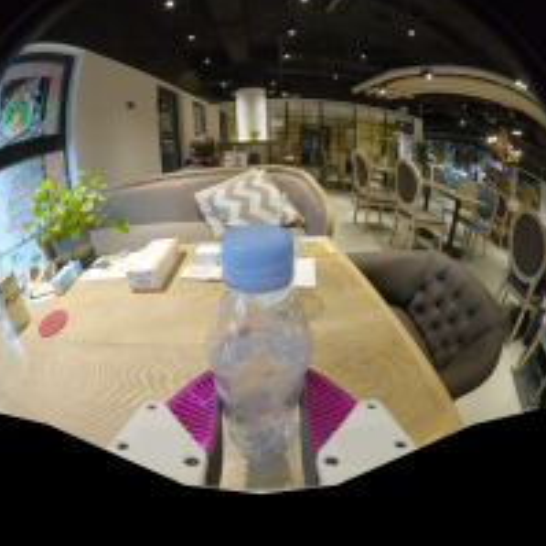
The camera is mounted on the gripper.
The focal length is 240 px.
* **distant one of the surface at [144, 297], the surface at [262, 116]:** The surface at [262, 116].
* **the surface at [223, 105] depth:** 5.04 m.
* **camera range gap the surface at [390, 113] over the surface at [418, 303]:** 4.26 m.
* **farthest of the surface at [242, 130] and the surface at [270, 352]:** The surface at [242, 130].
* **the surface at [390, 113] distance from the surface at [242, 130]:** 4.28 m.
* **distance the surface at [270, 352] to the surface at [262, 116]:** 5.52 m.
